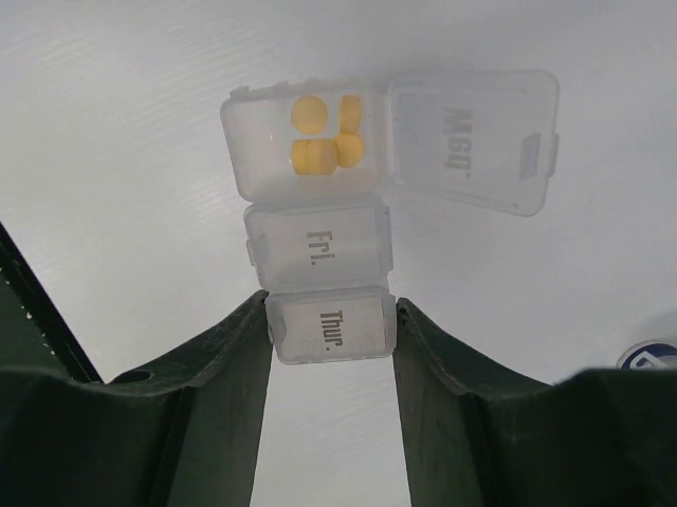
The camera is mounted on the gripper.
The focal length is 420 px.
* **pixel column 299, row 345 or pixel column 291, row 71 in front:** Pixel column 299, row 345
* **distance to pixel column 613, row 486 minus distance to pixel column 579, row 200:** -23.8 cm
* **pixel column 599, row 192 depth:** 27.1 cm
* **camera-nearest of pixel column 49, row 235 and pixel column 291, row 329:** Pixel column 291, row 329
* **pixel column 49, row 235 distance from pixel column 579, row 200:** 35.1 cm
